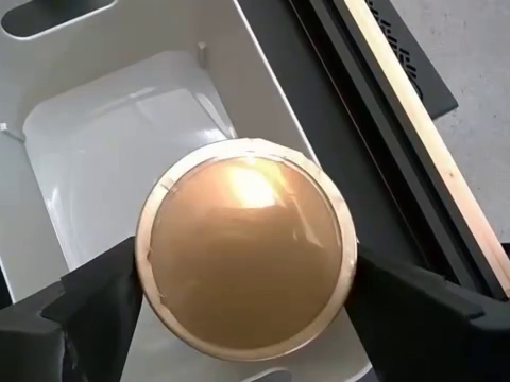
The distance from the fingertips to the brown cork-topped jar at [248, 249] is 24 mm.
